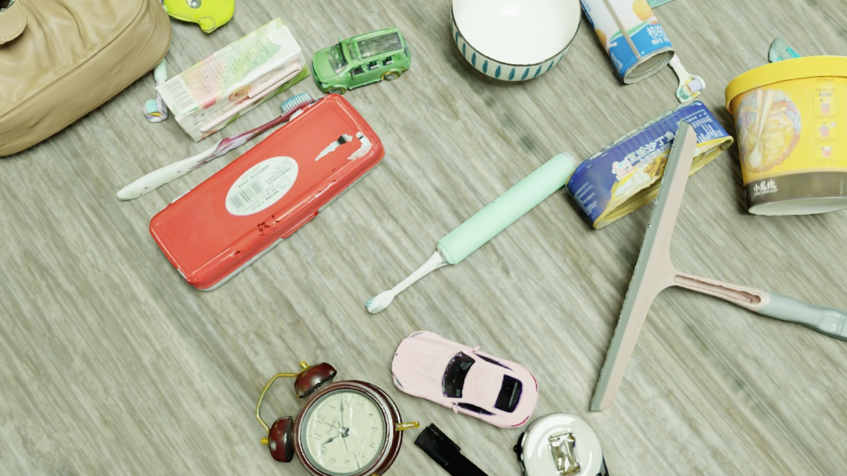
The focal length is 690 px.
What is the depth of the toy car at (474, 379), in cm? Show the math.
Opposite edges: (394, 353), (536, 406)
Physical size ≈ 12.3 cm
Apparent size = √((536 − 394)² + (406 − 353)²) = 152 px
Distance = focal length × physical size / apparent size = 690 × 12.3 / 152 = 55.8 cm
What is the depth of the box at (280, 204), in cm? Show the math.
Opposite edges: (170, 263), (369, 124)
Physical size ≈ 20.7 cm
Apparent size = √((369 − 170)² + (263 − 124)²) = 243 px
Distance = focal length × physical size / apparent size = 690 × 20.7 / 243 = 58.8 cm
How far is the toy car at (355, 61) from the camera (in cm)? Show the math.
Opposite edges: (312, 74), (408, 48)
Physical size ≈ 9.0 cm
Apparent size = √((408 − 312)² + (74 − 48)²) = 99 px
Distance = focal length × physical size / apparent size = 690 × 9.0 / 99 = 62.7 cm
